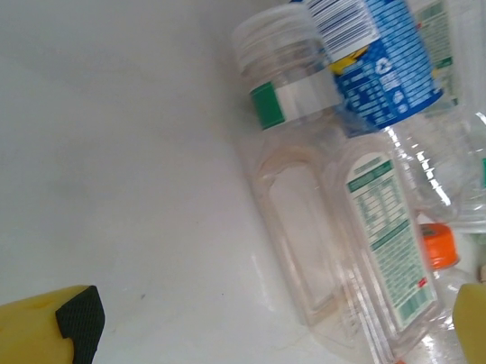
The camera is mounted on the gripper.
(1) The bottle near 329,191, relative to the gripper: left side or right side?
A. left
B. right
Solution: B
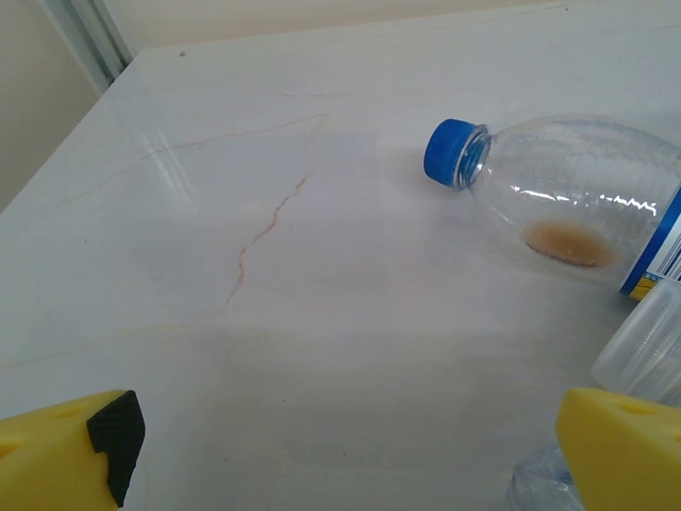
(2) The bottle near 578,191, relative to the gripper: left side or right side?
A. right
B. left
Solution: A
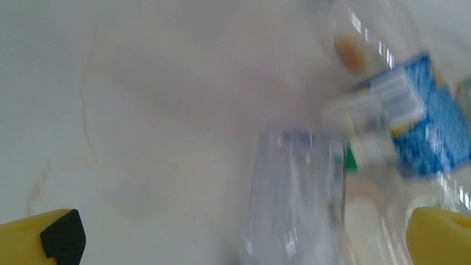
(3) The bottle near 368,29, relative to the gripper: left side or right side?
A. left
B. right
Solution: B
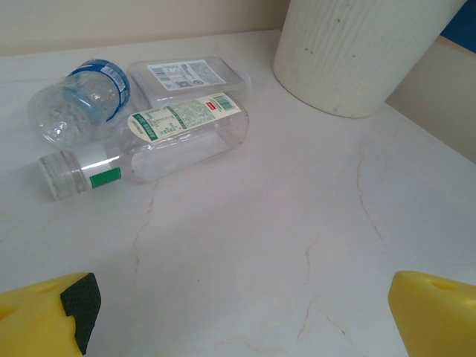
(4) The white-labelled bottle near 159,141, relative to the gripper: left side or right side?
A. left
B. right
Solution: A
